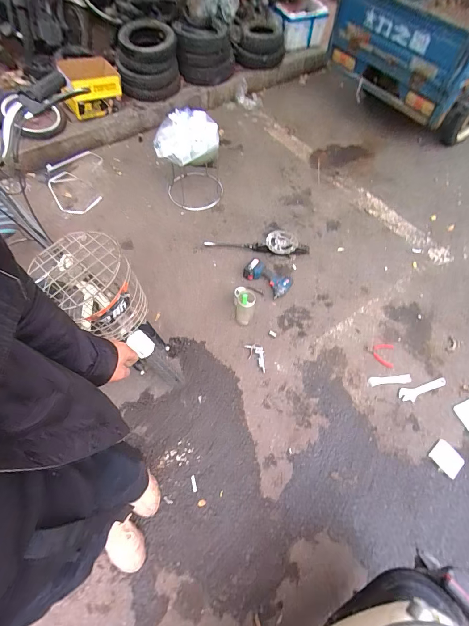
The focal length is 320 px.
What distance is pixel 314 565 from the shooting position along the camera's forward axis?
1.11m

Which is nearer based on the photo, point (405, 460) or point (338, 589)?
point (338, 589)

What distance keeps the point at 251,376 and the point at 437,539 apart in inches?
35.45

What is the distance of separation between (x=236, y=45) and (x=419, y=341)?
2368 millimetres

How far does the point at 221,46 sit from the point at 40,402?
2.69 metres

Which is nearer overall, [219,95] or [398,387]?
[398,387]

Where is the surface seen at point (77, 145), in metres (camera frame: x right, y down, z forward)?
(-1.007, -1.079, 2.047)

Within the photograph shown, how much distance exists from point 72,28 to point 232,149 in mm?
1261

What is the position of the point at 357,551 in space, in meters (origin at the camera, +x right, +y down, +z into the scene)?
(0.439, 0.849, 1.135)

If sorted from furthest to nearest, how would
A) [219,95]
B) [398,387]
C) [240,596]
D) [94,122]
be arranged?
[219,95] → [94,122] → [398,387] → [240,596]

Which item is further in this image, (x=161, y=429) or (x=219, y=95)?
(x=219, y=95)

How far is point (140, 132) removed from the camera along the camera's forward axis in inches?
84.76

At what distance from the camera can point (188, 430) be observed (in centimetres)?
133.3

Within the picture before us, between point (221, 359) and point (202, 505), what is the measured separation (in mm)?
589

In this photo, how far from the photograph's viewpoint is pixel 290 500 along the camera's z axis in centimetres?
122.1

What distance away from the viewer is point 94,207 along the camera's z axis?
1918 millimetres

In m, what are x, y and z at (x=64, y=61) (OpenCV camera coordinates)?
(-1.113, -1.641, 2.079)

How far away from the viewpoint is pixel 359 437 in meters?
1.33

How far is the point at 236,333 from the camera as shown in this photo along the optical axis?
1550 mm

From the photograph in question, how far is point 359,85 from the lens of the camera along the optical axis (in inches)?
85.88

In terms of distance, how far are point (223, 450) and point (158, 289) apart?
34.11 inches

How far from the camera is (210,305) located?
1.63m

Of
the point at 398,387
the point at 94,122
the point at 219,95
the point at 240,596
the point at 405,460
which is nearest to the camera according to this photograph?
the point at 240,596
